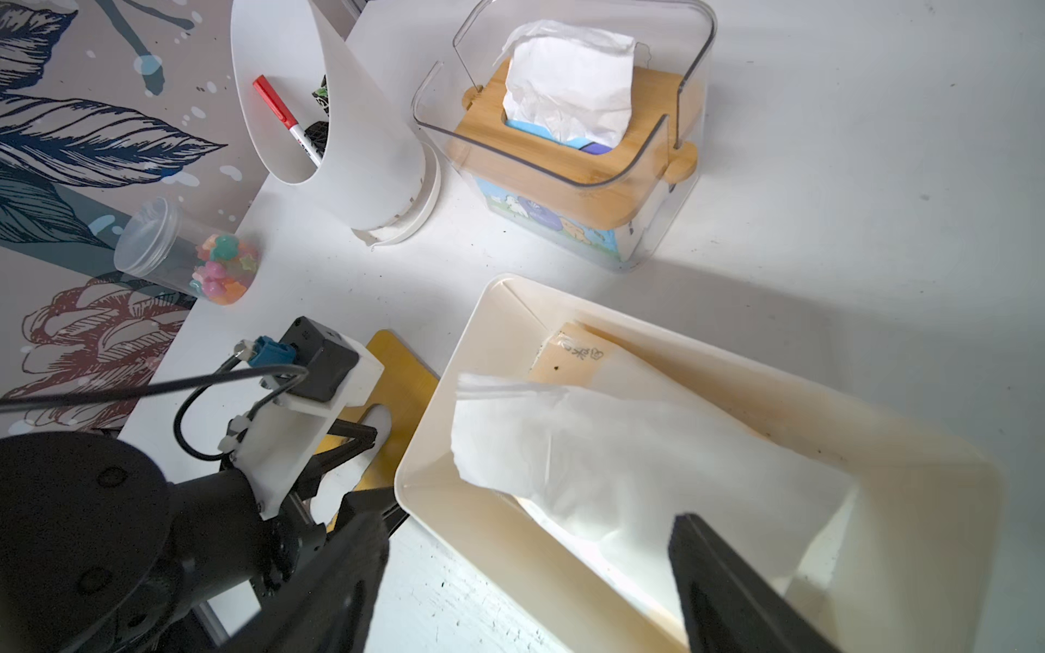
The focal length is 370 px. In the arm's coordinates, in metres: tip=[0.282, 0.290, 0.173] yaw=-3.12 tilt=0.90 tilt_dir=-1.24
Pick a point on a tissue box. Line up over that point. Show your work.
Tissue box: at (600, 202)
Where the gripper would land: (581, 513)
Offset right in the picture ≈ 0.014 m
Offset up in the picture ≈ 0.161 m
Picture right, in the arm's axes = (cos(yaw), sin(yaw)) = (cos(-3.12), sin(-3.12)) = (-1.000, -0.022)
Picture up, in the arm's axes = (-sin(yaw), cos(yaw)) = (0.022, -1.000)
Move = offset right × picture right + offset up × picture up = 0.014 × (-1.000, -0.022) + 0.161 × (0.022, -1.000) = (-0.010, -0.161) m
Goal = tip + move = (0.282, 0.290) + (-0.010, -0.161) = (0.272, 0.129) m
Distance to move = √((-0.010)² + (-0.161)²) = 0.161 m
Already lined up (within 0.02 m)? 0.161 ≥ 0.02, so no
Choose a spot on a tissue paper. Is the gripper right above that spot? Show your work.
Tissue paper: at (567, 82)
Where the gripper would land: (581, 513)
Offset right in the picture ≈ 0.006 m, after correcting for the viewing angle (in raw pixels, the point is left of the landing spot)
Offset up in the picture ≈ 0.219 m
Picture right, in the arm's axes = (cos(yaw), sin(yaw)) = (cos(-3.12), sin(-3.12)) = (-1.000, -0.022)
Picture up, in the arm's axes = (-sin(yaw), cos(yaw)) = (0.022, -1.000)
Move = offset right × picture right + offset up × picture up = 0.006 × (-1.000, -0.022) + 0.219 × (0.022, -1.000) = (-0.001, -0.219) m
Goal = tip + move = (0.282, 0.290) + (-0.001, -0.219) = (0.281, 0.071) m
Distance to move = √((-0.001)² + (-0.219)²) = 0.219 m
Lined up (within 0.02 m)? 0.219 ≥ 0.02, so no
